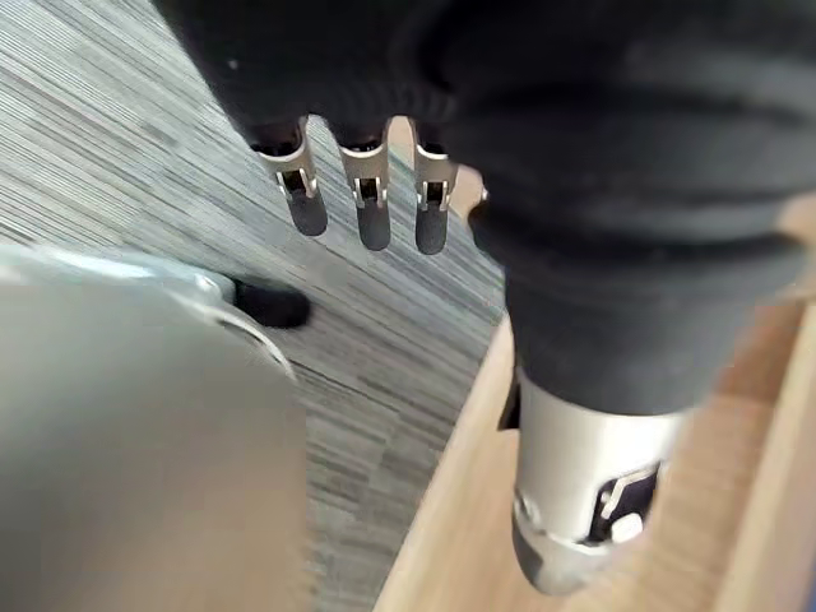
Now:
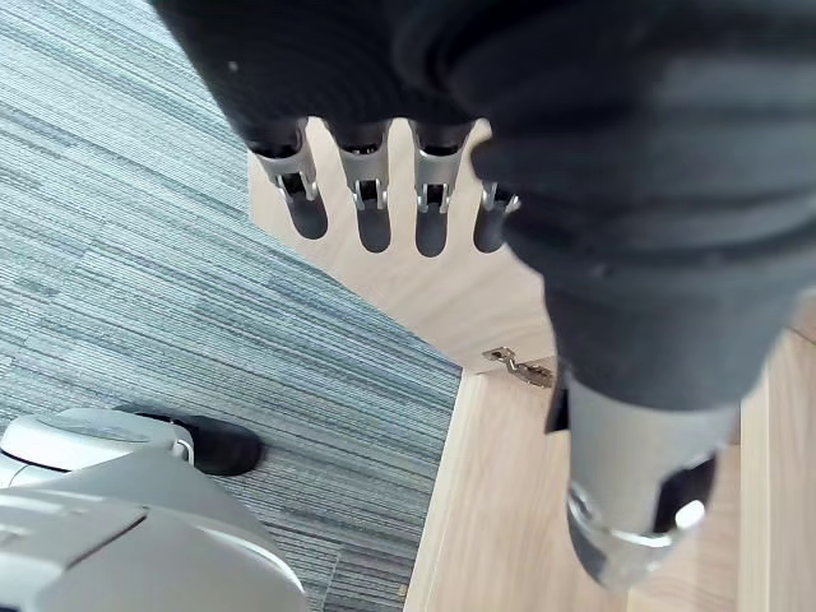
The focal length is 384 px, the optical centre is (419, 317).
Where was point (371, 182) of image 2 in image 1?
on the gripper
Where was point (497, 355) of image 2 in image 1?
hidden
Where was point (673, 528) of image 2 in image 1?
on the gripper
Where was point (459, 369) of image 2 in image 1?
hidden
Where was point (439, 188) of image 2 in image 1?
on the gripper
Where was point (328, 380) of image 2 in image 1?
[400, 275]
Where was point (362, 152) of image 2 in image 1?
on the gripper
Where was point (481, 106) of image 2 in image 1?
on the gripper
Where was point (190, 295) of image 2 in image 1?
hidden
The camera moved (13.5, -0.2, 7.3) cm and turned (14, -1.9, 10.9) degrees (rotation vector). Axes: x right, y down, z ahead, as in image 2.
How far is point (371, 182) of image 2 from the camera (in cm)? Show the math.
In image 1: it moves with the camera, so can't triangulate
Depth by eye ~ 15.2 cm
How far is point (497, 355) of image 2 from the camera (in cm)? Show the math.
In image 1: hidden, so can't triangulate
Depth by eye ~ 54.6 cm
